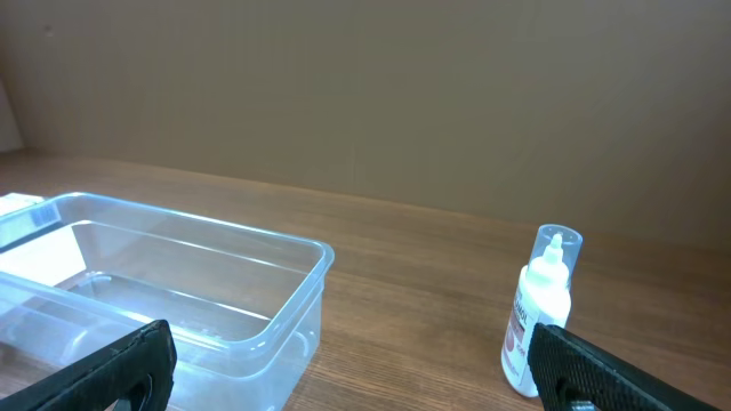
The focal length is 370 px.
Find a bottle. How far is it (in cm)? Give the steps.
Position in the image: (541, 303)
Opposite edges: (513, 303), (568, 317)
Apparent size = sqrt((568 - 513)^2 + (317 - 303)^2) = 57 px
Actual size: about 4.3 cm
Depth = focal length * actual size / apparent size = 370 * 4.3 / 57 = 27.9 cm
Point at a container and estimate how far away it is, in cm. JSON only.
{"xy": [115, 263], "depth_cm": 40.7}
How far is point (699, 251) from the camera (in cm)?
53.0
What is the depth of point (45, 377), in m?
0.30
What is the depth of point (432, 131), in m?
0.59
